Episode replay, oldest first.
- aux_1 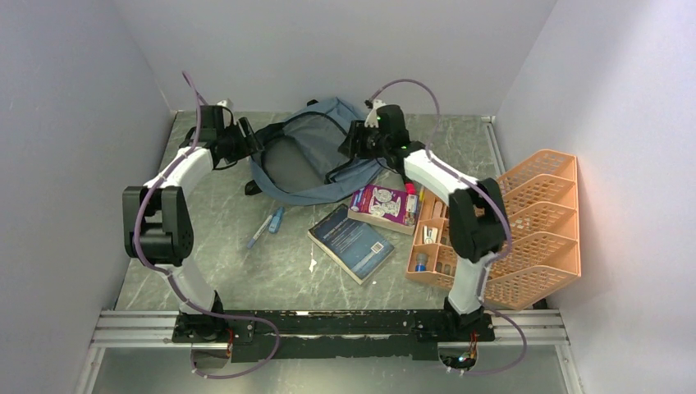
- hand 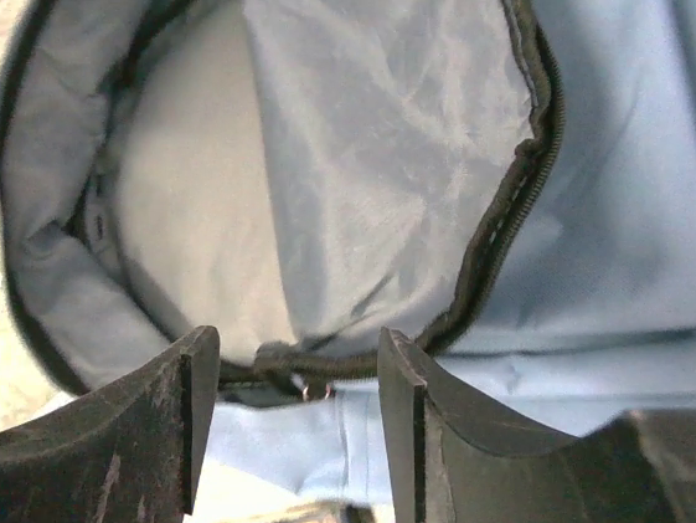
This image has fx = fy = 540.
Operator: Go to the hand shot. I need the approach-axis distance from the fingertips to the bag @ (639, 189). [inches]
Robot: 2.7 inches.
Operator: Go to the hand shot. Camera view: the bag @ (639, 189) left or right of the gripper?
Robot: Right.
